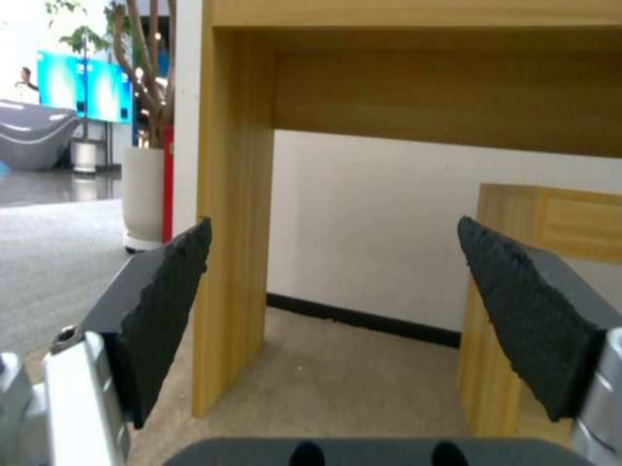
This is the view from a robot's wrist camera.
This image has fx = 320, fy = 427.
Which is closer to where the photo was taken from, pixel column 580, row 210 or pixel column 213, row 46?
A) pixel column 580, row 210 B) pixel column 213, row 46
A

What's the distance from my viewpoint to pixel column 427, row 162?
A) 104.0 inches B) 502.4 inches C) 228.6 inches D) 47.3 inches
D

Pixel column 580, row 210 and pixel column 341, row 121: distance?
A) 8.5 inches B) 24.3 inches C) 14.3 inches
B

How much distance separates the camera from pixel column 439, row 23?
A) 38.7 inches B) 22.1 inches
B

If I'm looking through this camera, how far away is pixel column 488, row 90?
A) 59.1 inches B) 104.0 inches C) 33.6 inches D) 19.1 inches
C

